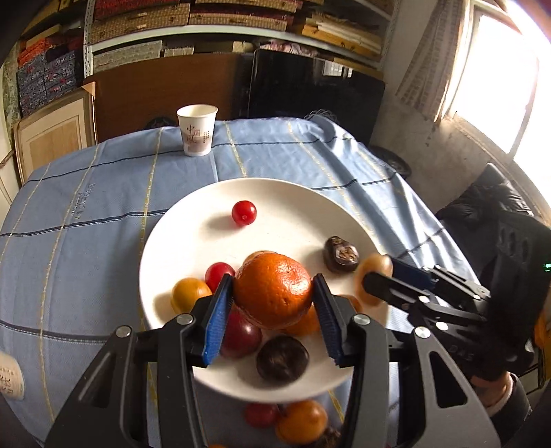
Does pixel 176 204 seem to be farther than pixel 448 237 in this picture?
No

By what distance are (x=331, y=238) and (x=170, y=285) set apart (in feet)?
0.586

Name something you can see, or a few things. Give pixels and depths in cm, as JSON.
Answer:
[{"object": "paper cup", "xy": [197, 129], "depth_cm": 31.5}, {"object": "red cherry tomato", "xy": [243, 213], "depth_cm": 23.9}, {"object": "orange mandarin", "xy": [273, 289], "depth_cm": 10.0}, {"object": "white plate", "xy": [207, 227], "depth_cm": 24.0}]

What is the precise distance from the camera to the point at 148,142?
14.41 inches

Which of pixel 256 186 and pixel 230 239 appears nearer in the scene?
pixel 230 239

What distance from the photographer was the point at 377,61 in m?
1.049

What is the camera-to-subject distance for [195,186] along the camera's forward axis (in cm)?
30.2

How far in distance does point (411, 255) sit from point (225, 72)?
1140mm

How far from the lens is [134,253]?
0.683 feet

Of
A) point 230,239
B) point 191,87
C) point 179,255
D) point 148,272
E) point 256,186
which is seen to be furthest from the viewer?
point 191,87

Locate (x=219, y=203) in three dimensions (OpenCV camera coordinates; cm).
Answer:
(-6.6, -3.0, 25.6)

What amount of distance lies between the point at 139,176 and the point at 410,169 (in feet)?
5.146

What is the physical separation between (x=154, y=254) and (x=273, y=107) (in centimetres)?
111.4

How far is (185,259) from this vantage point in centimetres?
20.8

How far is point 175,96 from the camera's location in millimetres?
867

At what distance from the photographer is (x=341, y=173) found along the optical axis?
38.8cm

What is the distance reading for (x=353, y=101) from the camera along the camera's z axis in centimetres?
114.4

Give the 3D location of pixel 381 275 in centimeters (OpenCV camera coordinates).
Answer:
(7.7, 3.4, 13.3)
